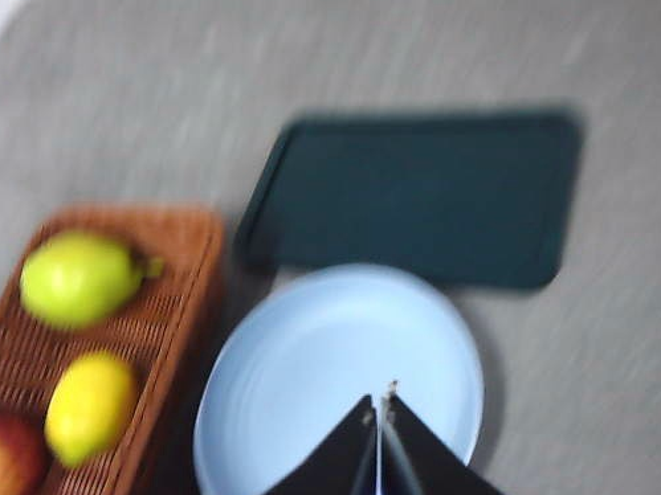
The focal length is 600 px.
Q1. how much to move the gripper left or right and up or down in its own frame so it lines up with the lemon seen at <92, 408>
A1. left: 20.1 centimetres / down: 15.3 centimetres

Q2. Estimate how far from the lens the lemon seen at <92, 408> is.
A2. 41.8 centimetres

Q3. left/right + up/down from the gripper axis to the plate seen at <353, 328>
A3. left: 2.0 centimetres / down: 10.9 centimetres

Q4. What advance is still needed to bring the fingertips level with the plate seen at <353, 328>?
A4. 29.3 centimetres

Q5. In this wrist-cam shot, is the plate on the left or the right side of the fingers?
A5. left

